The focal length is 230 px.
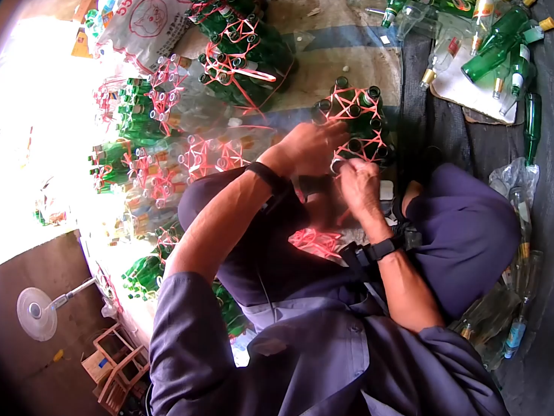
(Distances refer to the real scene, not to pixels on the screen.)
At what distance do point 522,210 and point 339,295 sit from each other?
2.174 ft

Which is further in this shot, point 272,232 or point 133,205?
point 133,205

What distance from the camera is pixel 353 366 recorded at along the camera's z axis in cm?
20.4

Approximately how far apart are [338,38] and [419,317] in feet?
2.621

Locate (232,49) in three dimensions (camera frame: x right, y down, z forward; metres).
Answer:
(-0.155, -0.464, 0.572)

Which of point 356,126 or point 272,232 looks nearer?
point 272,232

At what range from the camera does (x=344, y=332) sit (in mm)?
278

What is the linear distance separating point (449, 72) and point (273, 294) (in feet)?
2.574

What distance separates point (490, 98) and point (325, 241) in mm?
746

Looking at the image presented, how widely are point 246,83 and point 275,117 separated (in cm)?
18.4

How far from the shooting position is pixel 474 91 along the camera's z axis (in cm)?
45.7

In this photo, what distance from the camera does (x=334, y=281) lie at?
40.4cm

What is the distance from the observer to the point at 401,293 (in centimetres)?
29.9

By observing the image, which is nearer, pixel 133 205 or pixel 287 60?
pixel 287 60

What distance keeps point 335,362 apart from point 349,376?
3.0 centimetres

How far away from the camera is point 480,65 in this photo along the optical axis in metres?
0.389

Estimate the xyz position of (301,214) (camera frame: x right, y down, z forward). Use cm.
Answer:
(6.2, 1.7, 59.1)

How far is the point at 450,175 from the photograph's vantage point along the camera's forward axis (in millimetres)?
421

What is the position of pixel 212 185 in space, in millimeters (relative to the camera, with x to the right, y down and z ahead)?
(-107, -37, 372)

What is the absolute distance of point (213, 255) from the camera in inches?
11.70

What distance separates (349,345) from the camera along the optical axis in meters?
0.239
